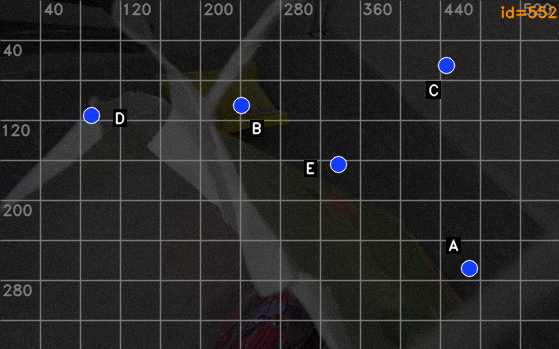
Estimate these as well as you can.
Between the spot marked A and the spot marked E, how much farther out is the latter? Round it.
Behind the spot marked A, at a greater camera distance, sits the spot marked E, by 9 cm.

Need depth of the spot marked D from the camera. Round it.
The distance between the lens and the spot marked D is 16 cm.

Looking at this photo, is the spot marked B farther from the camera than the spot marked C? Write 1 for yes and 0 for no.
0

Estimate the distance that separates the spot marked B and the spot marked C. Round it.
The direct distance between the spot marked B and the spot marked C works out to 32 cm.

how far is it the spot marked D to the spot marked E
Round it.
The direct distance between the spot marked D and the spot marked E works out to 38 cm.

